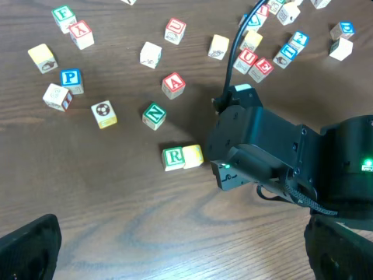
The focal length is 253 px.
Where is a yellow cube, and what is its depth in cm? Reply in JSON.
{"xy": [193, 155], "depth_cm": 40.0}
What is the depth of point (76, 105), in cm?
42.2
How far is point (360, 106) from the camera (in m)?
0.530
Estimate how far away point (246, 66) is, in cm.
48.1
